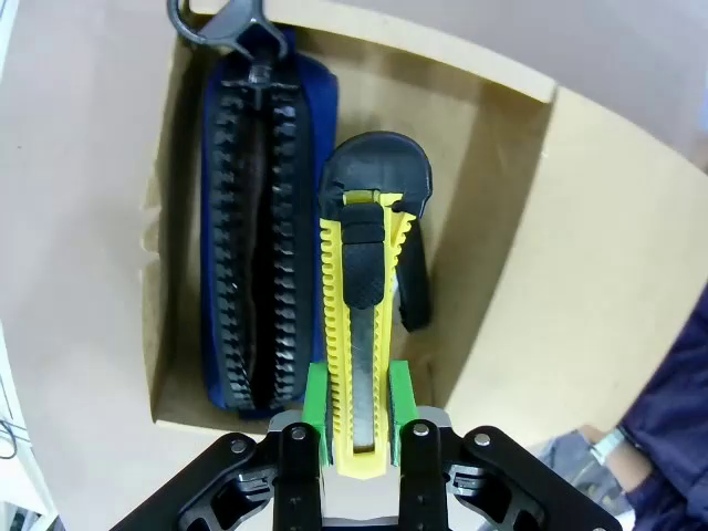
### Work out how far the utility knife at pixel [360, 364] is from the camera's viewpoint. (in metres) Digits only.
0.134

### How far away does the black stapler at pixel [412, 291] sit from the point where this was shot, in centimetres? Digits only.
27.8

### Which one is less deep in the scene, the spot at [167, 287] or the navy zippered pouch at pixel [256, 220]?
navy zippered pouch at pixel [256, 220]

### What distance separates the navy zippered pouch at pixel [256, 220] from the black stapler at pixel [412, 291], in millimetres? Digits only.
145

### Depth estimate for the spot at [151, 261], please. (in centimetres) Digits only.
18.3

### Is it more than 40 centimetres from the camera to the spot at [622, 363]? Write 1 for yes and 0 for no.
0

